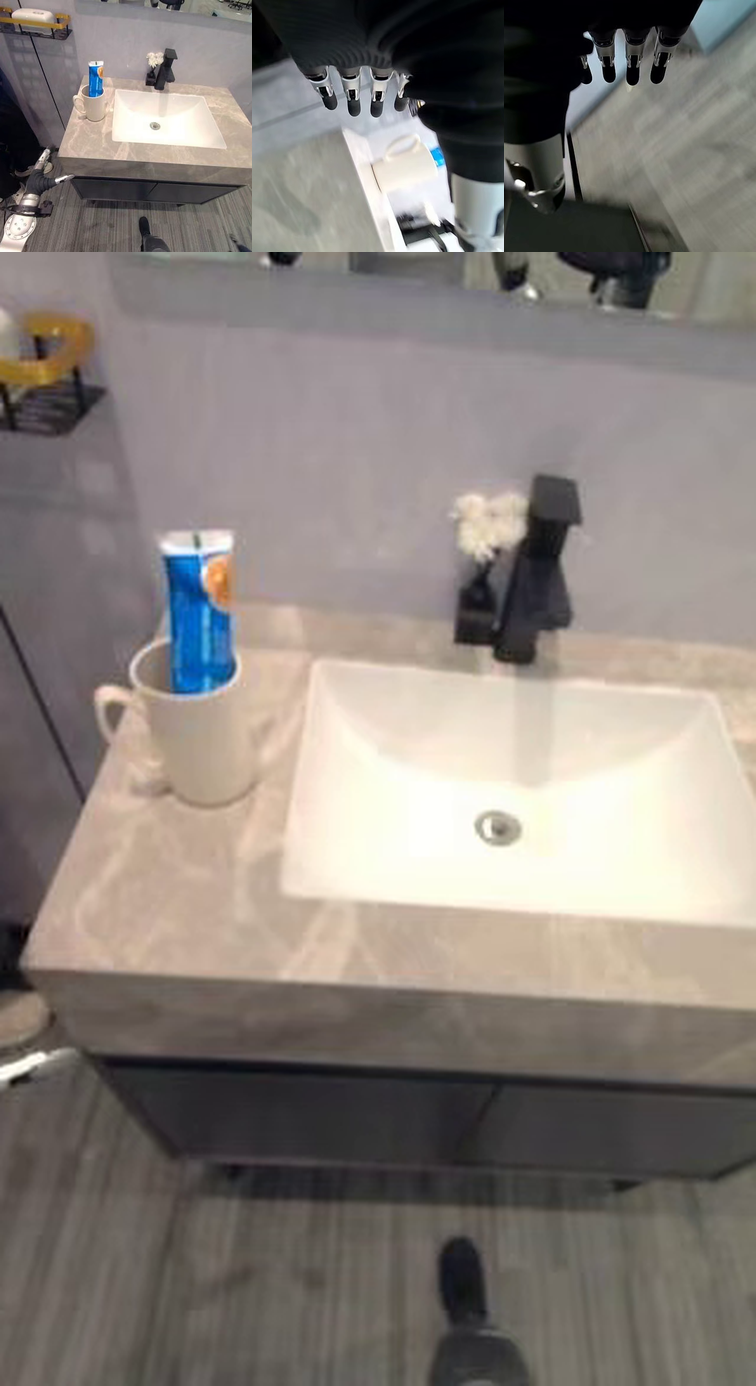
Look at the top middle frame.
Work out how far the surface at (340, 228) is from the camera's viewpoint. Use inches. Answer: 6.6in
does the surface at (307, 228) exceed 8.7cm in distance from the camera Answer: yep
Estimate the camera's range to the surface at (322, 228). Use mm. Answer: 166mm
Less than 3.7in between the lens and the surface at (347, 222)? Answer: nope
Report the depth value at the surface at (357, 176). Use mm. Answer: 173mm
